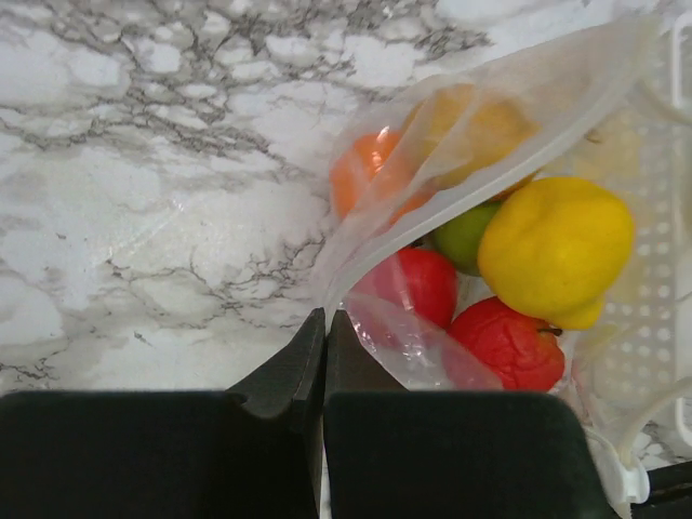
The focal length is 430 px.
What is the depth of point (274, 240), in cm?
30.6
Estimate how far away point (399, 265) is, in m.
0.24
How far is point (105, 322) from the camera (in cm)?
28.1
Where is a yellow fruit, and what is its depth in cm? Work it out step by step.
Pixel: (558, 242)
Opposite edges: (521, 313), (590, 181)
Size in pixels = √((590 - 521)² + (313 - 181)²) = 149 px
True size ≈ 7.5 cm
Depth = focal length × true size / size in pixels = 430 × 7.5 / 149 = 21.6 cm
